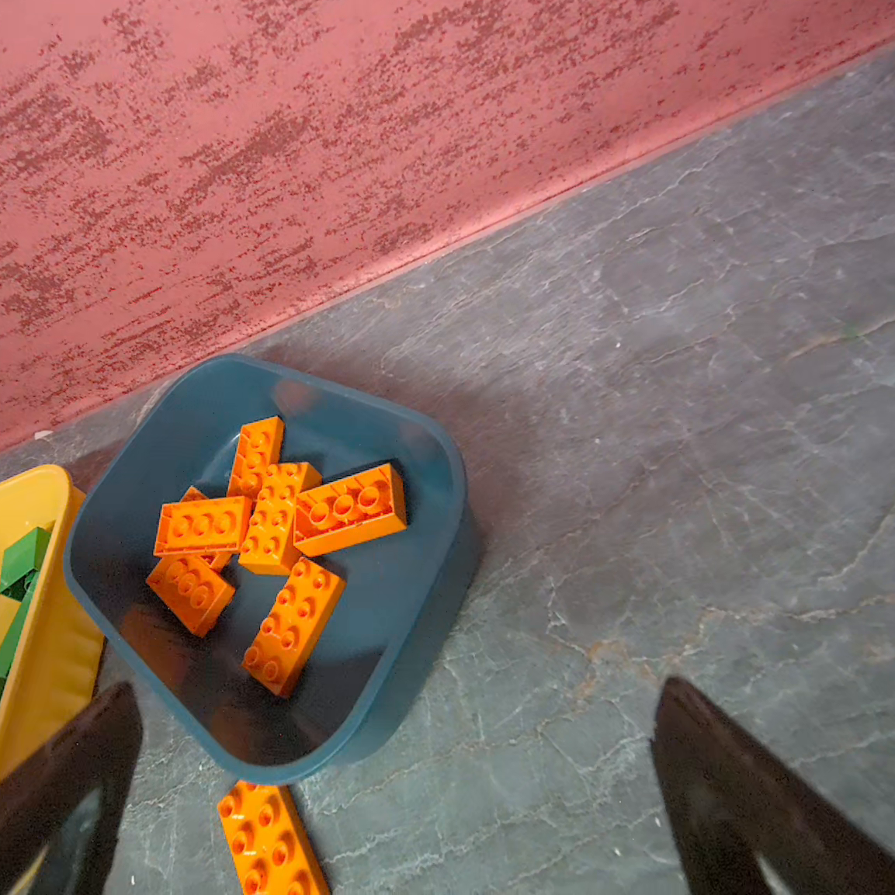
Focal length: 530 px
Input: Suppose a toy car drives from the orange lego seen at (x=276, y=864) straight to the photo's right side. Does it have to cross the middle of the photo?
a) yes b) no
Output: a
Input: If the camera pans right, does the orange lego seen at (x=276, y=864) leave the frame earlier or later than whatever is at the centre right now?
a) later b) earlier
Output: b
